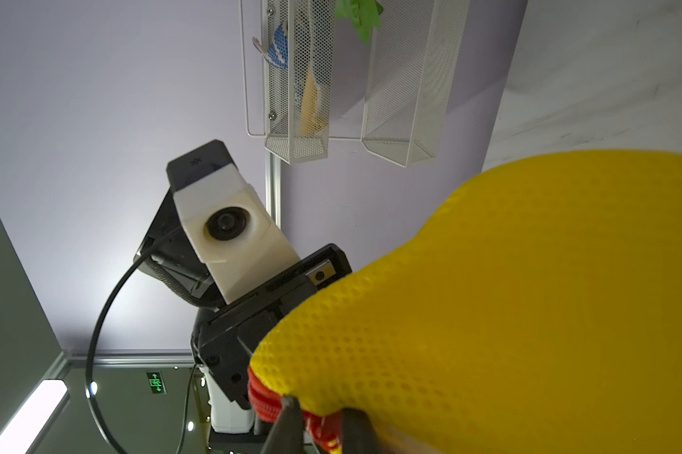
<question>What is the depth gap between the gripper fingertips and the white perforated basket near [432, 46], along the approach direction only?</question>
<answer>Looks like 39.6 centimetres.</answer>
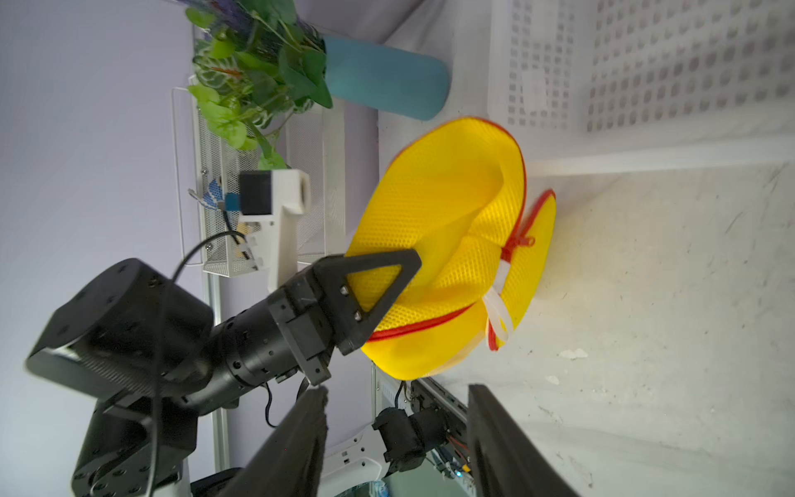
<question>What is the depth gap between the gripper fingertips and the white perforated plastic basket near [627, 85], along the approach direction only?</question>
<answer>Looks like 24.8 centimetres.</answer>
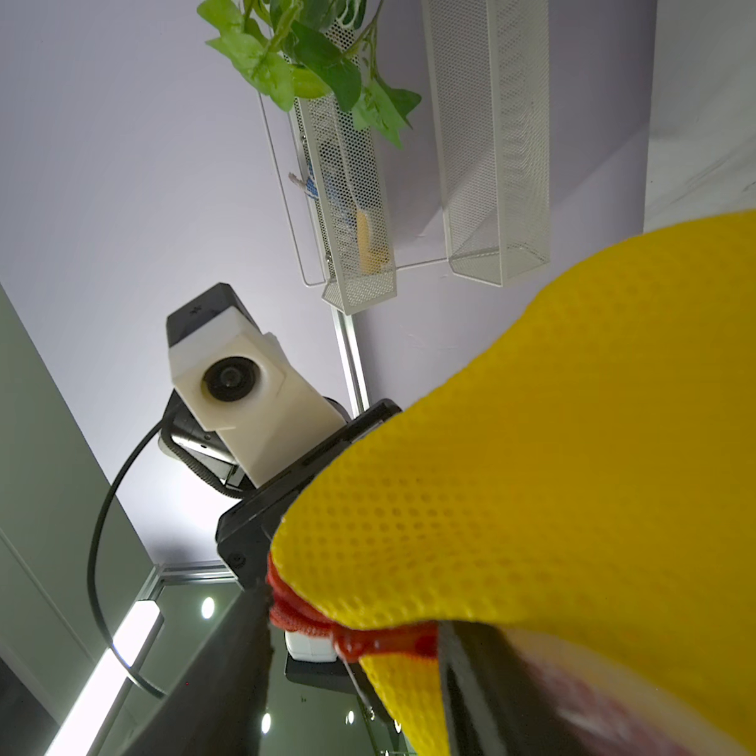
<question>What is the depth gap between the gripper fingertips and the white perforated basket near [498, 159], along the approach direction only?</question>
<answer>Looks like 37.2 centimetres.</answer>
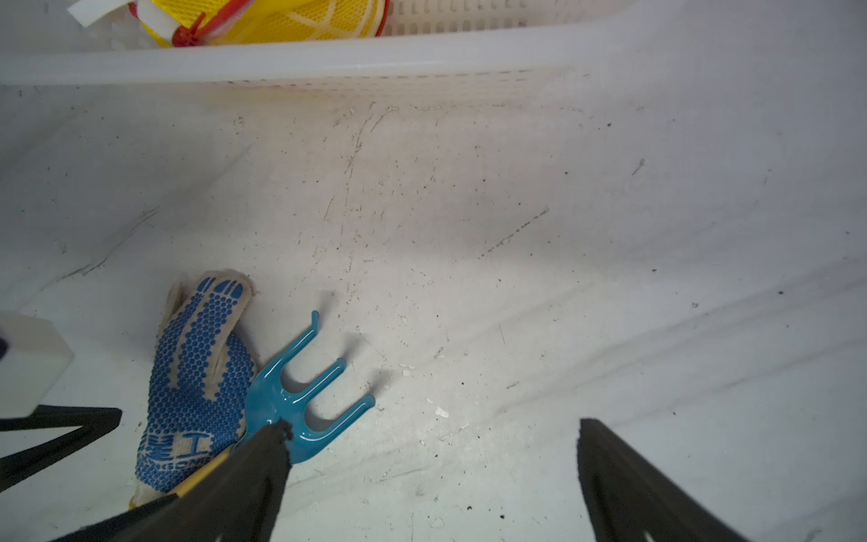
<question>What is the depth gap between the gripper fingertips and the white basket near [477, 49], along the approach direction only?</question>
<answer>Looks like 7.7 centimetres.</answer>
